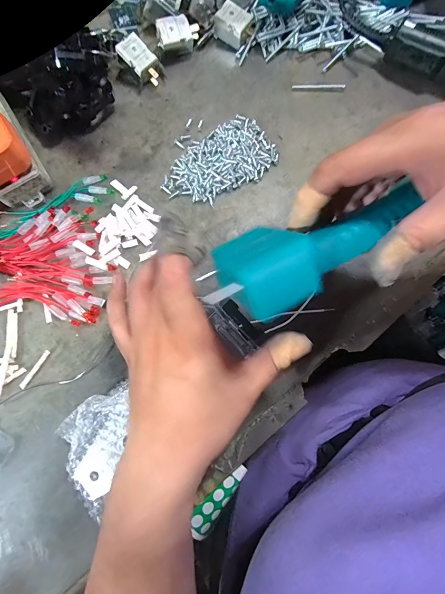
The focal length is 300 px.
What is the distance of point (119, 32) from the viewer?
1.168ft

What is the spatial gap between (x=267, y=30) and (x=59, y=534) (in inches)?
22.21

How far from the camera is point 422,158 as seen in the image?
14.2cm

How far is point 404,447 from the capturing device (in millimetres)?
191

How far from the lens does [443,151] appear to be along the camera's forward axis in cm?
14.0

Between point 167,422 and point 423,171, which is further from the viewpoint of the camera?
point 167,422

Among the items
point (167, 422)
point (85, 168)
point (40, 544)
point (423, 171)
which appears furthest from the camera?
point (85, 168)

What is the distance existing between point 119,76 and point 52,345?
32.5 centimetres

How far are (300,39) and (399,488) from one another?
0.462 meters

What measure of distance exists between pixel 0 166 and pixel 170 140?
16.9 centimetres

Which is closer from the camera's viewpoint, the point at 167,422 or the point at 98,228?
the point at 167,422

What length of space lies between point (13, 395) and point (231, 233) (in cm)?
25.8

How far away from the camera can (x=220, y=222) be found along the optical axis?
0.318 m

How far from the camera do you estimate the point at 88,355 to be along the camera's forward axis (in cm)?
28.8

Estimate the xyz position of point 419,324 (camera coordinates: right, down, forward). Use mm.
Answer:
(602, 84, 921)

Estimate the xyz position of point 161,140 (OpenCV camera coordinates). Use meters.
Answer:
(-0.070, -0.179, 0.344)

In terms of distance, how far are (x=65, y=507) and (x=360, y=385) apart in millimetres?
297

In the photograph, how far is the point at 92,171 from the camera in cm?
33.5

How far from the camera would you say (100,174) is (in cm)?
33.3

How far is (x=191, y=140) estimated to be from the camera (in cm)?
34.0

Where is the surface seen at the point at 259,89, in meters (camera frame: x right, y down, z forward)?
(0.044, -0.247, 0.361)

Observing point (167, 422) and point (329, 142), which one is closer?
point (167, 422)

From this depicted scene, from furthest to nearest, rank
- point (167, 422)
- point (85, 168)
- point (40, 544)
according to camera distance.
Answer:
1. point (85, 168)
2. point (40, 544)
3. point (167, 422)
